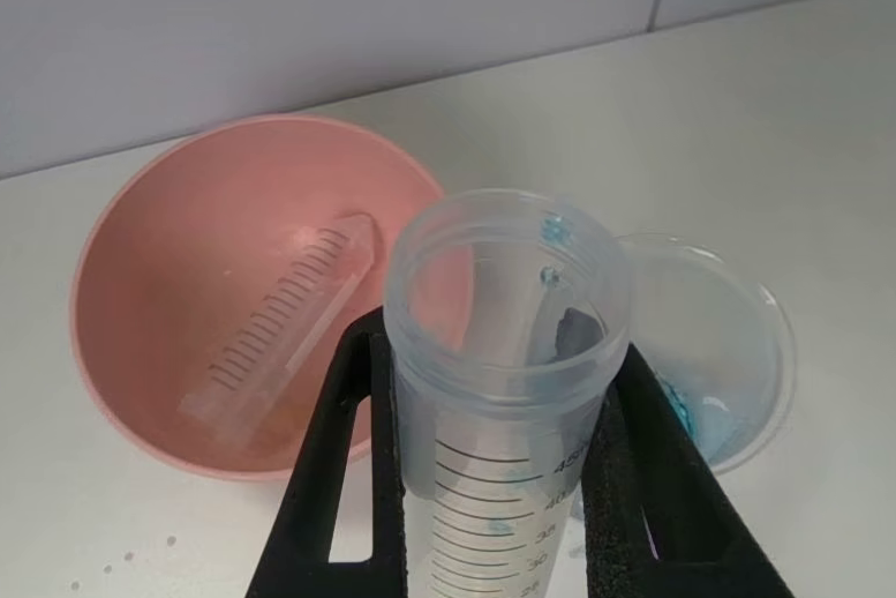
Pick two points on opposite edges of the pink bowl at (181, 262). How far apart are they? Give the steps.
True size ~ 14.4 cm
Opposite edges: (140, 443), (319, 118)
Size in pixels = sqrt((319 - 140)**2 + (443 - 118)**2) = 371 px
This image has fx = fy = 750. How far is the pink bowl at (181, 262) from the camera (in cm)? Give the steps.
Depth = focal length * true size / size in pixels = 750 * 14.4 / 371 = 29.1 cm
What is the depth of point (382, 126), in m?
0.389
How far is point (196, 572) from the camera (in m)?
0.320
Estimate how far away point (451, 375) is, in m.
0.098
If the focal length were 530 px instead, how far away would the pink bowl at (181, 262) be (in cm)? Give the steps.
Depth = focal length * true size / size in pixels = 530 * 14.4 / 371 = 20.6 cm
